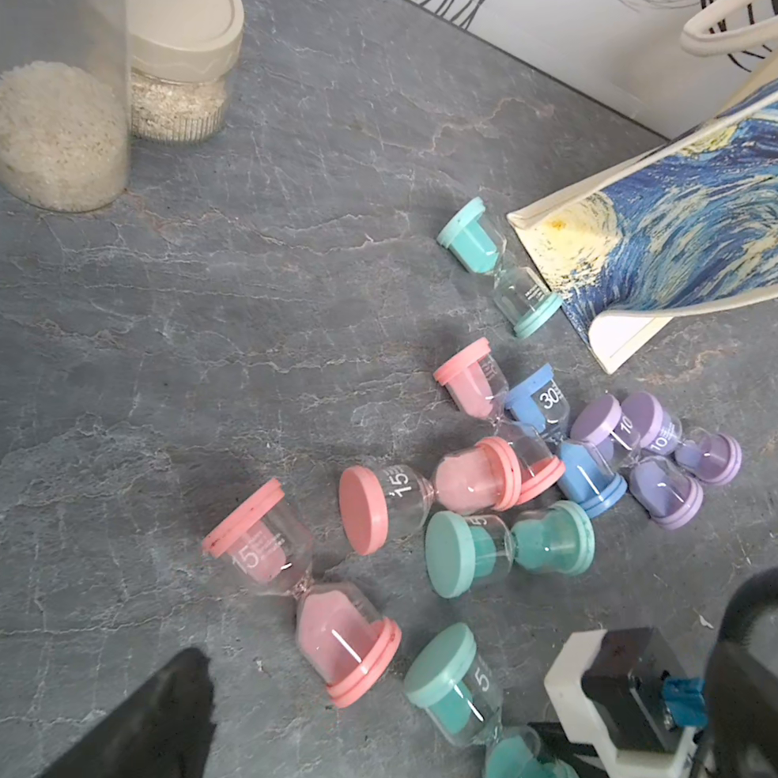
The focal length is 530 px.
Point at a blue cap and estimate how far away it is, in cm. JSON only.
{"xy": [464, 239], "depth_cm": 39.7}
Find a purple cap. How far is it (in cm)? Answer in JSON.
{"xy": [601, 413], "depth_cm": 39.5}
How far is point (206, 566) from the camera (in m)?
0.262
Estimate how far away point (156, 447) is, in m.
0.270
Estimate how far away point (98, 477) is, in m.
0.253
